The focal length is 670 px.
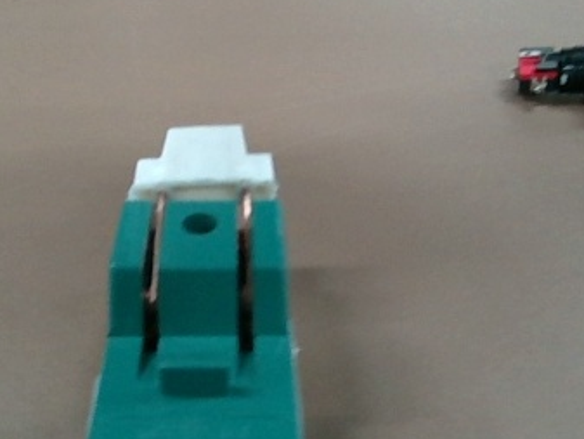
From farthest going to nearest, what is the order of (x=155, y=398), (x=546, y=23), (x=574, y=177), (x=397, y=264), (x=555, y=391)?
(x=546, y=23) → (x=574, y=177) → (x=397, y=264) → (x=555, y=391) → (x=155, y=398)

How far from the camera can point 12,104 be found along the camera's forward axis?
0.314m

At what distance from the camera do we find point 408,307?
0.700 feet

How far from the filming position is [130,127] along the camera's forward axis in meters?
0.300

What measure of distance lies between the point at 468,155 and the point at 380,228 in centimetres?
6.9

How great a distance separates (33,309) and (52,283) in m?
0.013

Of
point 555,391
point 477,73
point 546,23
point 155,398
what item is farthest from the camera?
point 546,23

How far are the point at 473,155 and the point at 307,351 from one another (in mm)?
137

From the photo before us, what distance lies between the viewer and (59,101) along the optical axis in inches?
12.55

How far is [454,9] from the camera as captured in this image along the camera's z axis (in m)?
0.442

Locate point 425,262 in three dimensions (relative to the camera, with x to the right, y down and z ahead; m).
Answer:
(0.045, 0.015, 0.232)

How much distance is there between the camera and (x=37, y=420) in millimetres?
171

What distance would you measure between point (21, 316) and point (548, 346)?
0.159 meters

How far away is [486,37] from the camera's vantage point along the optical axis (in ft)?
1.325

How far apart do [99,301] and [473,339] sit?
11.6cm

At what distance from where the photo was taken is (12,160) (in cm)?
27.3

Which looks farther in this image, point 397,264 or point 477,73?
point 477,73

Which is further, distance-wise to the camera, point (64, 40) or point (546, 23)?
point (546, 23)

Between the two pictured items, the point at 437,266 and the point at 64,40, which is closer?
the point at 437,266

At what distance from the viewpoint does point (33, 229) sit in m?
0.236

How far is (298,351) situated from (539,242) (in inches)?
4.04

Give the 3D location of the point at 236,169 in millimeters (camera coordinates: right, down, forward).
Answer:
(-15, -14, 182)

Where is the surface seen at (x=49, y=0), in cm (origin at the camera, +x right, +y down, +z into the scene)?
(-16.0, -14.4, 43.4)
